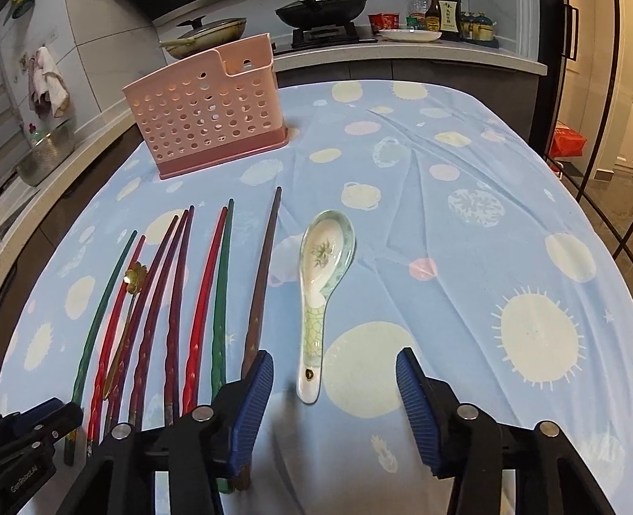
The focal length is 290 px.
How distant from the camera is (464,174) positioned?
246 millimetres

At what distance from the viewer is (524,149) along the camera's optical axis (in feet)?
0.907

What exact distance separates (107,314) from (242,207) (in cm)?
15.7

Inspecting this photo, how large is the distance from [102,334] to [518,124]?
1.149 m

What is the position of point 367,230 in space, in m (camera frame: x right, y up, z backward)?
(0.037, 0.020, -0.211)

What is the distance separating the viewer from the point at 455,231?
197 mm

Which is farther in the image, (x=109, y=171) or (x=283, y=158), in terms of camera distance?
(x=109, y=171)

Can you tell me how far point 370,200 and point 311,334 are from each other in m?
0.127

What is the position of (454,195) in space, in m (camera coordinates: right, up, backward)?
(0.117, 0.055, -0.225)

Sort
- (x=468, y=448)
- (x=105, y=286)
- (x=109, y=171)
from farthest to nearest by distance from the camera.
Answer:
(x=109, y=171), (x=105, y=286), (x=468, y=448)

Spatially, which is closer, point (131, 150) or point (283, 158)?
point (283, 158)

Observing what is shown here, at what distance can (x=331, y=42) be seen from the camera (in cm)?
74.1

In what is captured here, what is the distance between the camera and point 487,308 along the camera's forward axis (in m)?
0.151

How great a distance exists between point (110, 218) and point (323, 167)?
285 mm

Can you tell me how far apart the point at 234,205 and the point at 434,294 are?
193 millimetres

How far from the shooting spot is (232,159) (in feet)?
1.113

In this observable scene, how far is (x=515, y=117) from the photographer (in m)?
0.722

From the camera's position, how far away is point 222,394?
8.5 cm

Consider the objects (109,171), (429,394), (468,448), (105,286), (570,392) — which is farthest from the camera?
(109,171)

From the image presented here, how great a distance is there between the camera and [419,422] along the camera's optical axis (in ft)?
0.267

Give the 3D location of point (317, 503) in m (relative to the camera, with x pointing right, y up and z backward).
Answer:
(-0.001, -0.110, -0.097)

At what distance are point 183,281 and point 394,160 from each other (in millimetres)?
225

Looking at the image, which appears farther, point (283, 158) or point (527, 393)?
point (283, 158)
